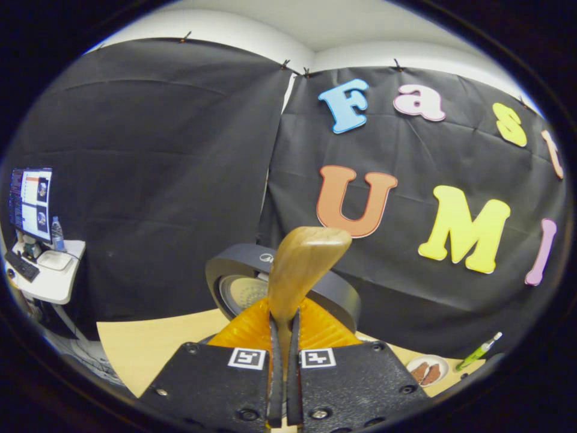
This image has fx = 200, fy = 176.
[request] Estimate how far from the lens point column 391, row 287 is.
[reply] Maybe 603 millimeters.
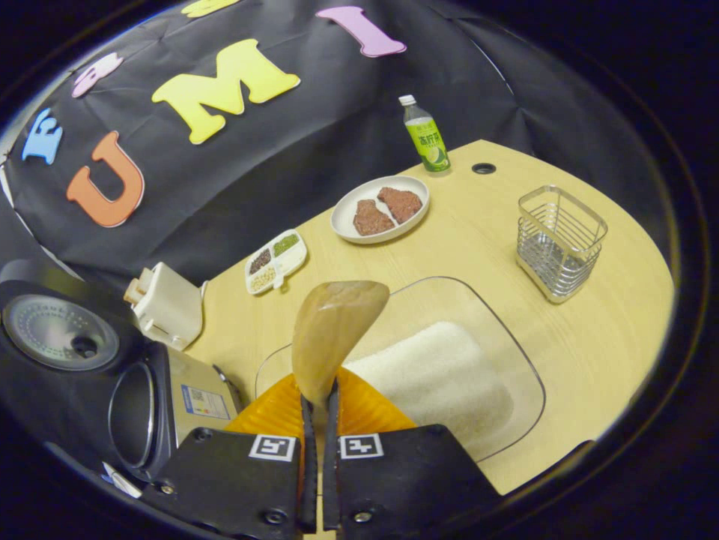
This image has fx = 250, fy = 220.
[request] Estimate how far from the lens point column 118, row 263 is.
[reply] Maybe 479 millimeters.
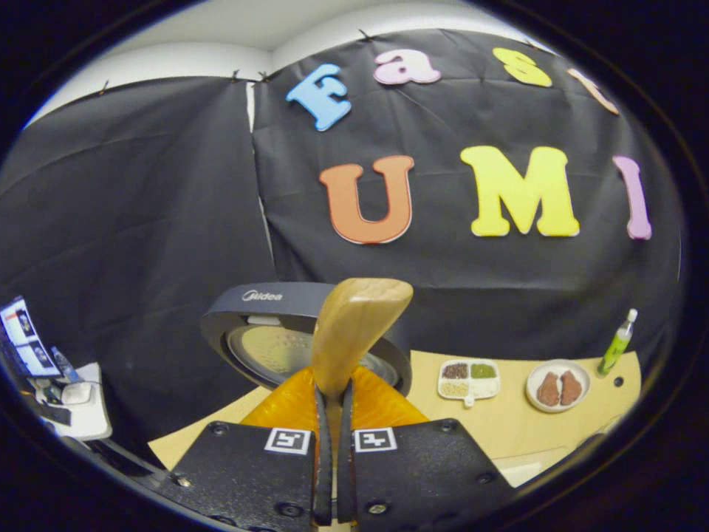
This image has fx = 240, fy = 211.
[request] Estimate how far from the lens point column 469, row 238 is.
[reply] Maybe 631 millimeters.
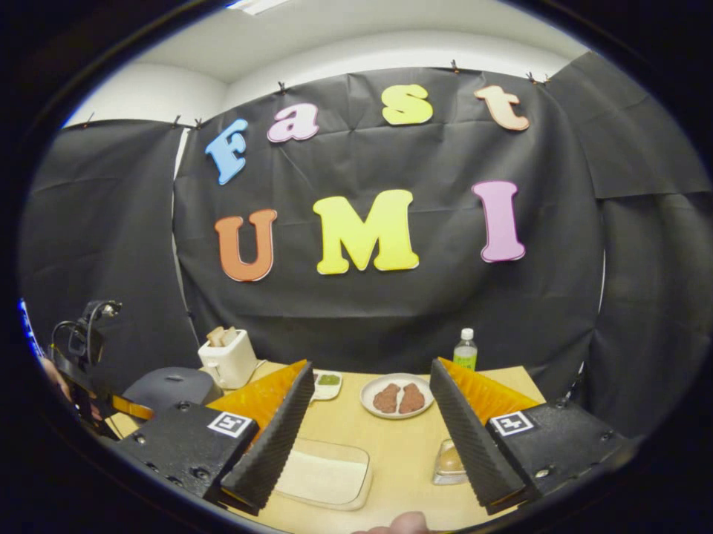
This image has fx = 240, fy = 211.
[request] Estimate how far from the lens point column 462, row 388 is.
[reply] Maybe 97 millimeters.
